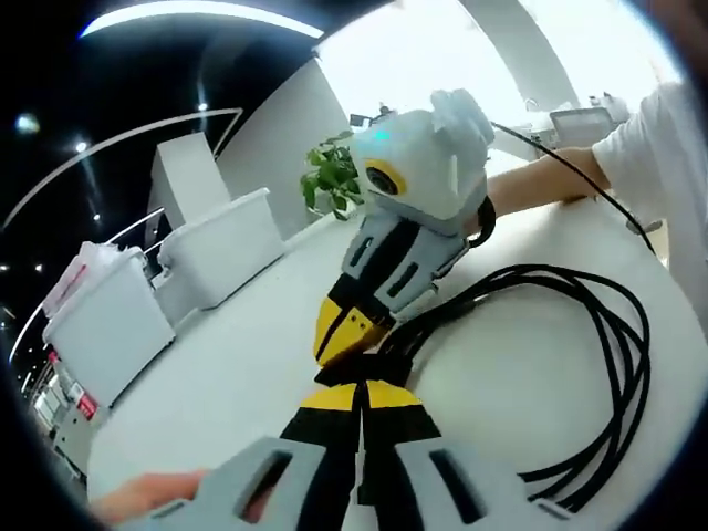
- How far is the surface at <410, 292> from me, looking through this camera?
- around 14.4 cm
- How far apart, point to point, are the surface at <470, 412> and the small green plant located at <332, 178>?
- around 78.6 cm
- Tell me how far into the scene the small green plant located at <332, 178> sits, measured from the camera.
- around 75.9 cm
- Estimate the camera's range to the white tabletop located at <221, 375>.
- around 22.2 cm
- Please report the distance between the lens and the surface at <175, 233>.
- around 44.7 cm
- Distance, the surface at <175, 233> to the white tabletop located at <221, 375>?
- around 43.8 cm
